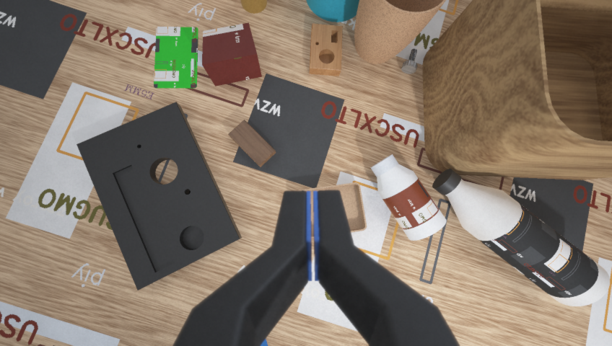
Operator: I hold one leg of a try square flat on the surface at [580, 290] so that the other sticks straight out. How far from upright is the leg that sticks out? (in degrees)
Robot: 32
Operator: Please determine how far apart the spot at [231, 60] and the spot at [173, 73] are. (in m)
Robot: 0.097
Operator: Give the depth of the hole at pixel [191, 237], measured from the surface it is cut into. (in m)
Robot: 0.009
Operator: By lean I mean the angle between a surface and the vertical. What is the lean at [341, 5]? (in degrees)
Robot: 0
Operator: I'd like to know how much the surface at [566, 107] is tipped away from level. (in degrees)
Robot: 0
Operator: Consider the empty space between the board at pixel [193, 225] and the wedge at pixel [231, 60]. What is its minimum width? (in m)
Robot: 0.051
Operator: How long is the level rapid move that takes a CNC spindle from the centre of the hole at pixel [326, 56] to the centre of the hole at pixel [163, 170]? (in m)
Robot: 0.248
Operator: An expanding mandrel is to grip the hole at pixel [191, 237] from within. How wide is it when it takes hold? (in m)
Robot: 0.028
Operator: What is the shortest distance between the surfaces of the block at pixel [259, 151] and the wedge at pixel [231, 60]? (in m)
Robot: 0.057
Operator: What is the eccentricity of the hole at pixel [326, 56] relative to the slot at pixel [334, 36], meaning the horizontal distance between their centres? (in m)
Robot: 0.030
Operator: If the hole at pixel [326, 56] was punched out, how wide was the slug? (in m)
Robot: 0.020
